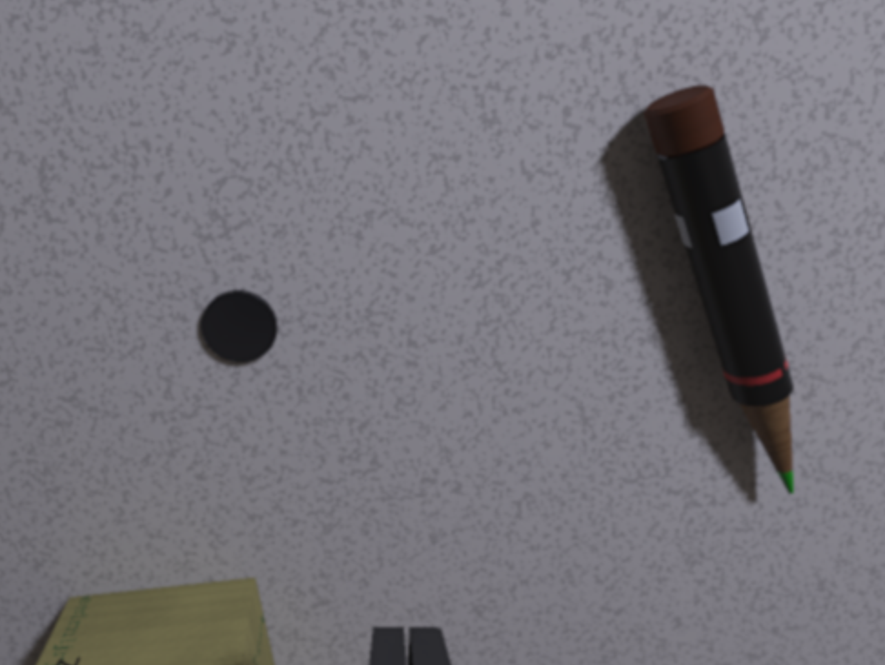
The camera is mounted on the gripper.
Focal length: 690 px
Operator: What is the remaining forward travel for the fingers to reach the marker at (725,263)?
Robot: Approximately 6.3 centimetres.
Operator: What is the remaining forward travel for the fingers to reach the coin at (239,327)?
Robot: Approximately 7.2 centimetres.
Operator: What is the remaining forward travel for the fingers to reach the point at (226,554)?
Robot: Approximately 6.9 centimetres.
Operator: What is the remaining forward travel for the fingers to reach the point at (13,660)?
Robot: Approximately 6.5 centimetres.
Operator: What is the remaining forward travel for the fingers to reach the point at (641,450)?
Robot: Approximately 7.3 centimetres.
Operator: Shift needed to aim at the marker at (725,263), excluding any forward motion?
Robot: The move is 8.0 centimetres to the right and 5.7 centimetres up.
